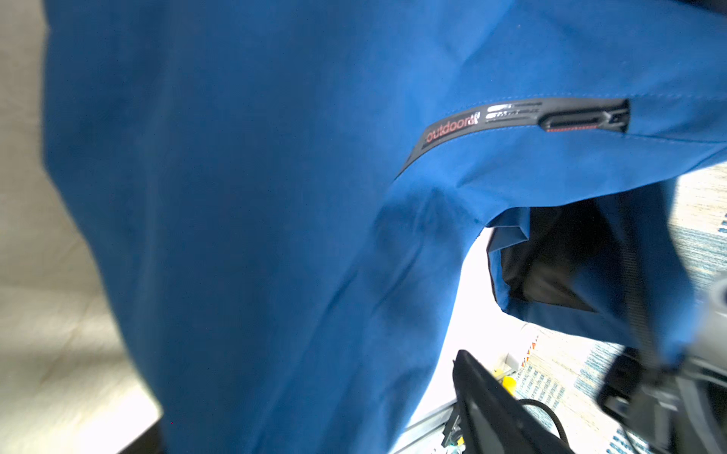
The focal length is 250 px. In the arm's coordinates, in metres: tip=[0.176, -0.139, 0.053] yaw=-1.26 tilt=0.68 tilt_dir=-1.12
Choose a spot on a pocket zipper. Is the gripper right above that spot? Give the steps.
Pocket zipper: pixel (574, 120)
Where the gripper would land: (291, 302)
Error right in the picture ≈ 0.126 m
Error up in the picture ≈ 0.079 m
Picture right, in the arm's axes = (cos(yaw), sin(yaw)) = (cos(-1.26), sin(-1.26)) = (0.306, -0.952)
Picture up, in the arm's axes = (-sin(yaw), cos(yaw)) = (0.952, 0.306)
Move = error right × picture right + error up × picture up = 0.126 × (0.306, -0.952) + 0.079 × (0.952, 0.306) = (0.114, -0.096) m
New position = tip + move = (0.176, -0.139) + (0.114, -0.096) = (0.290, -0.235) m
Length of the move = √(0.114² + (-0.096)²) = 0.149 m
Lined up (within 0.02 m)? 0.149 ≥ 0.02, so no
